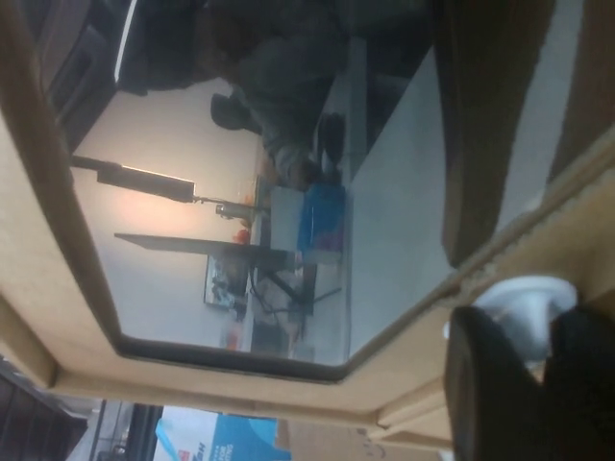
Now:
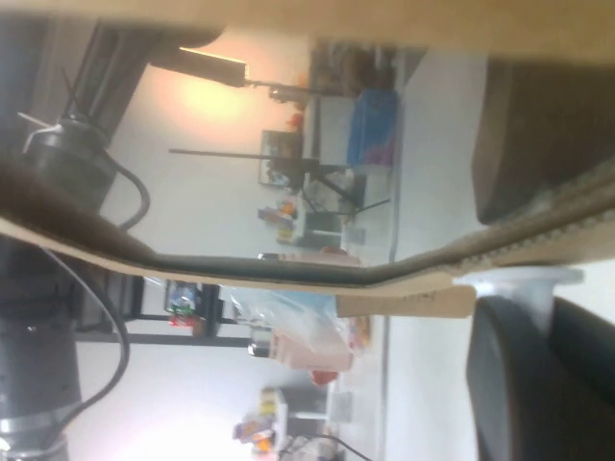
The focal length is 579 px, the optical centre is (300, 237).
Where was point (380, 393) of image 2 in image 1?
out of view
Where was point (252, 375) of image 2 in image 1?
out of view
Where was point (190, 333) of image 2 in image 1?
out of view
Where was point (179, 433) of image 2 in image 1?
out of view
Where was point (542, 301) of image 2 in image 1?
moved
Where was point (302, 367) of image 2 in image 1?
out of view
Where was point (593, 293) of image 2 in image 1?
out of view
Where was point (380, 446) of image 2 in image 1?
out of view
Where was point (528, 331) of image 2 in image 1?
on the gripper
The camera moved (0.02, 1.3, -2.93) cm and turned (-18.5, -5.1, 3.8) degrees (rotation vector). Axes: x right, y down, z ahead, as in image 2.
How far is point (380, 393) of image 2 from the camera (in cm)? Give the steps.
Match in image 1: out of view, so can't triangulate
Depth by eye ≈ 99.1 cm
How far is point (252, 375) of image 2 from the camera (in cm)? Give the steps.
Match in image 1: out of view, so can't triangulate
Depth by eye ≈ 395.0 cm
